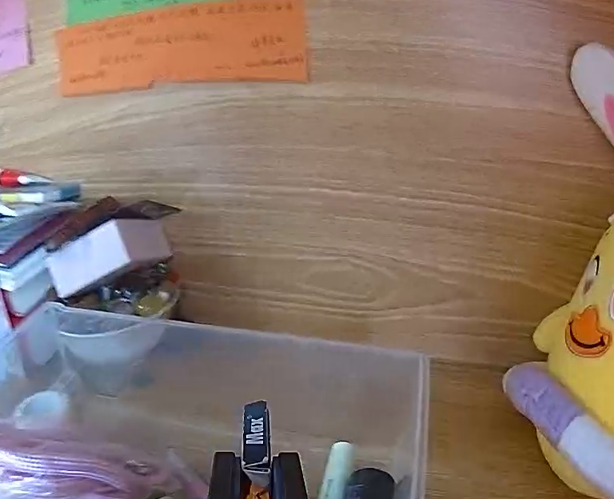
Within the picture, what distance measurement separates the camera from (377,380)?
0.276m

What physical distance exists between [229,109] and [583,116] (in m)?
0.250

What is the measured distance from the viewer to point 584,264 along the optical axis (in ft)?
1.086

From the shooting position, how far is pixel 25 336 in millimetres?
285

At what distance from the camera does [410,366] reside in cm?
26.8

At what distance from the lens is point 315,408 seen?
0.293 metres

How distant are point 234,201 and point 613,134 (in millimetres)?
279

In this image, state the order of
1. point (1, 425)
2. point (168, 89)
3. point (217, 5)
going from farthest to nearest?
point (168, 89) → point (217, 5) → point (1, 425)

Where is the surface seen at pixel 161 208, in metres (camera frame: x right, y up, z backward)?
(-0.110, 0.034, -0.368)

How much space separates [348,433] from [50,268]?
0.251 metres

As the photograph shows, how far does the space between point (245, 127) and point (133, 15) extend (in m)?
0.127

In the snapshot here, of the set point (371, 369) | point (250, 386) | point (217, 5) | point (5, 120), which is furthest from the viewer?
point (5, 120)

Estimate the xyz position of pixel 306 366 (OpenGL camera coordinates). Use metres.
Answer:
(0.000, -0.068, -0.283)

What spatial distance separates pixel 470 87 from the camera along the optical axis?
0.310 meters

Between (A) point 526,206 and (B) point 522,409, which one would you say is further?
(A) point 526,206

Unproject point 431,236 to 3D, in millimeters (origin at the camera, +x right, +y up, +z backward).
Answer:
(91, 12, -356)

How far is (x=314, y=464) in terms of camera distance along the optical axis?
0.281 meters

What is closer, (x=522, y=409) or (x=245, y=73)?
(x=522, y=409)

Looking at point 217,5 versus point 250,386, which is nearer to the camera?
point 250,386

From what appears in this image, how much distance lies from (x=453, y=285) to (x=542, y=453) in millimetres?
140

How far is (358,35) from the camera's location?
314 millimetres

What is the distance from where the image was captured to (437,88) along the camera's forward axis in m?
0.316

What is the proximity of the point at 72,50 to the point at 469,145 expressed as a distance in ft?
1.034
